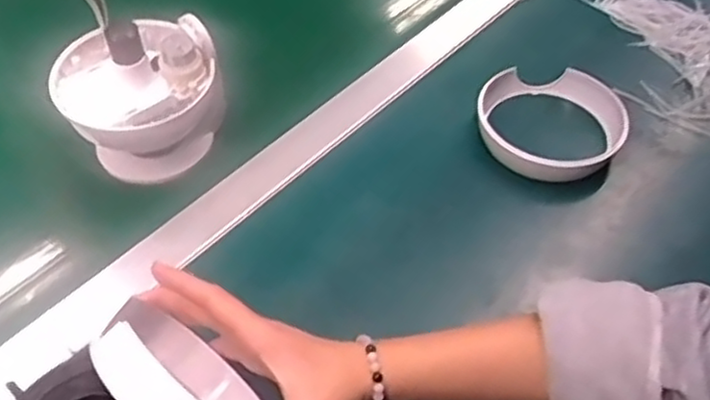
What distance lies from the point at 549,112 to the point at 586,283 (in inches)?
9.31

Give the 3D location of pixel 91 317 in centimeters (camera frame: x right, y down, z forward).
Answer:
(-18.0, 8.1, 48.8)

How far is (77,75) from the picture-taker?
1.758 feet

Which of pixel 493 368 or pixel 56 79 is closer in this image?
pixel 493 368

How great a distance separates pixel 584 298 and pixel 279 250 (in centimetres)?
21.9

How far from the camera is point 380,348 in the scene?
1.352 feet

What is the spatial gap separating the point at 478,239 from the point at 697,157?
0.657 ft

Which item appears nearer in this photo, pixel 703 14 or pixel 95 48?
pixel 95 48

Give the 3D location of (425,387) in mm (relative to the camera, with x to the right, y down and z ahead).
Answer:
(41, 108, 409)

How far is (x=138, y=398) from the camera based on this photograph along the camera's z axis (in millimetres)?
338

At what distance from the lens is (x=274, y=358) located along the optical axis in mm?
389

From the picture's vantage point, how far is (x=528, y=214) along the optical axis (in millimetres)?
553

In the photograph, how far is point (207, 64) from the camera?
0.537m

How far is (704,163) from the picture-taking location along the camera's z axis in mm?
570

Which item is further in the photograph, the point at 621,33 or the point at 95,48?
the point at 621,33

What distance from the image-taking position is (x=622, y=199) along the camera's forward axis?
0.549m

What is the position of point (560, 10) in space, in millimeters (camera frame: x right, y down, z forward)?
(205, -189, 709)

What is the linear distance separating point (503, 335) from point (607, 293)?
6.8cm

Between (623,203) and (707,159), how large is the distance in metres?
0.090

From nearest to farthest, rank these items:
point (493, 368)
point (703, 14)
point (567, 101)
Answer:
point (493, 368) < point (567, 101) < point (703, 14)

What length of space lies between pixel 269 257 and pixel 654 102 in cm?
35.8

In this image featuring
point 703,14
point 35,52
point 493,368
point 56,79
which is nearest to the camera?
point 493,368

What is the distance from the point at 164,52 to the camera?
1.713 ft
